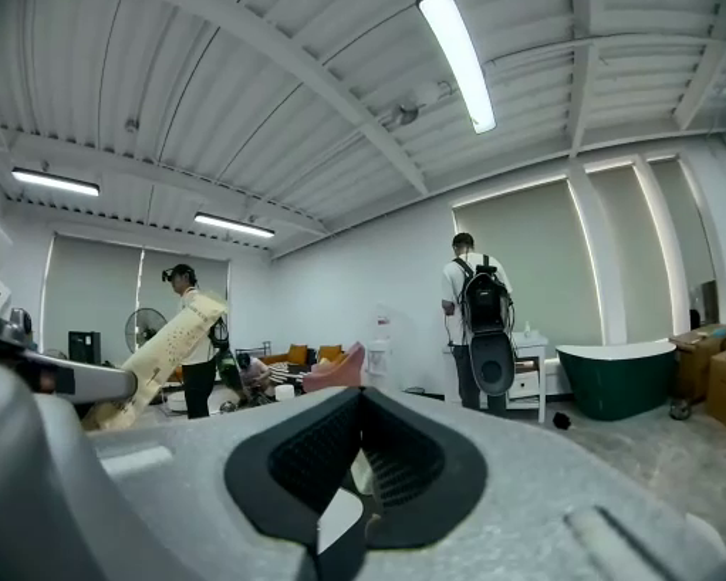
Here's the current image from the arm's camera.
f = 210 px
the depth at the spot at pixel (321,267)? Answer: Roughly 3.94 metres.
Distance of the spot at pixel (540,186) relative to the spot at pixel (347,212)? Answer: Roughly 2.83 metres.
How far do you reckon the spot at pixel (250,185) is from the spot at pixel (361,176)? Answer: Roughly 1.41 metres.
